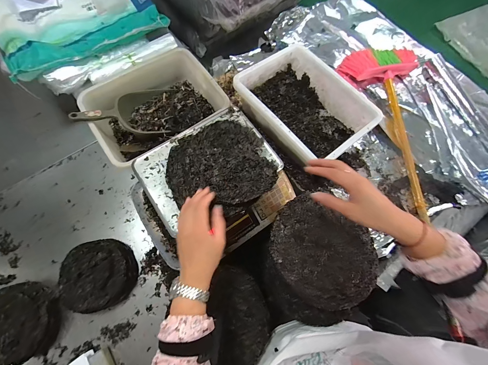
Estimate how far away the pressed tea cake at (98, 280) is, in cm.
71.2
